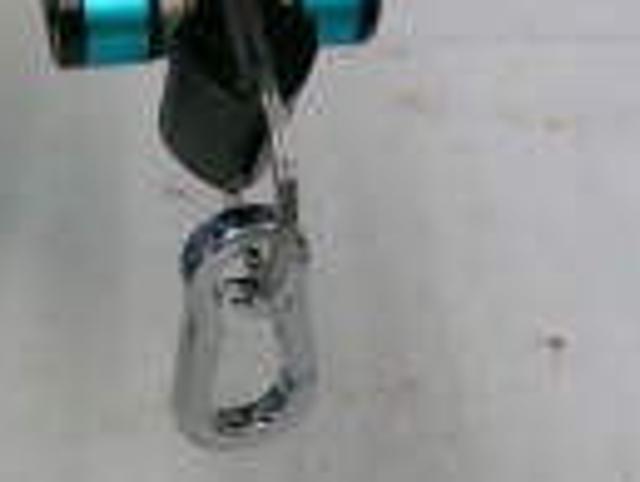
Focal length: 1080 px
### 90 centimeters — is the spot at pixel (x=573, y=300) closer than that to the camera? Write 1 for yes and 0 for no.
1

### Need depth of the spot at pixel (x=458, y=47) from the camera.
46 centimeters.

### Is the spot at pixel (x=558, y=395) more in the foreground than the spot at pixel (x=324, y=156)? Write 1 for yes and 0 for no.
1

